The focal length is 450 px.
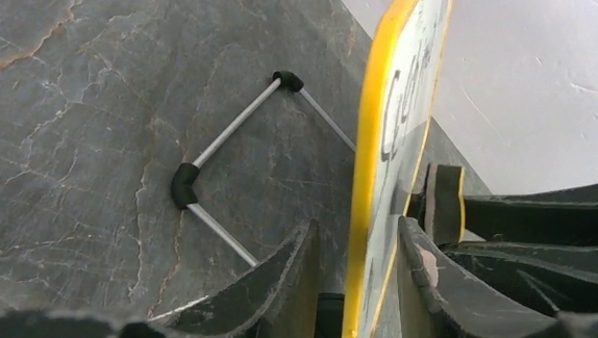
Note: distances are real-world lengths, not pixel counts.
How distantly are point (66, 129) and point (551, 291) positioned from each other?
9.11 inches

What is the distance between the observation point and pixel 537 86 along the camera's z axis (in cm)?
51.7

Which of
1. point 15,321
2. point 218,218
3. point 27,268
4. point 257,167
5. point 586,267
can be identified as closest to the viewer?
point 15,321

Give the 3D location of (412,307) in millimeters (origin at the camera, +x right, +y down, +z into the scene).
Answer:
(24, 29, 93)

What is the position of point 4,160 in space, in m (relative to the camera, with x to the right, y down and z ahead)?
(-0.118, -0.003, 0.200)

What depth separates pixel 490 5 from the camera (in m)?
0.480

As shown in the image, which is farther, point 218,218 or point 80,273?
point 218,218

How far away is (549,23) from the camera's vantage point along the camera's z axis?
46.9 centimetres

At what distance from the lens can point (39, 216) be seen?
0.655 ft

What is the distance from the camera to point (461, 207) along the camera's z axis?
0.190 metres

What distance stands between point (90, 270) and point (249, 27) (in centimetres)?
21.7

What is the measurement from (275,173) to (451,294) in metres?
0.231

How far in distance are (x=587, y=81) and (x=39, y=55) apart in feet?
1.757

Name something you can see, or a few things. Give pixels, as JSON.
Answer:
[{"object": "small wire stand", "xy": [184, 186]}]

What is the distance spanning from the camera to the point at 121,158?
0.770 ft

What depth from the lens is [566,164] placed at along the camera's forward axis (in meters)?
0.570

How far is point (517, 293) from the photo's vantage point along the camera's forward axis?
0.196 metres

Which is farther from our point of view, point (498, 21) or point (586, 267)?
point (498, 21)
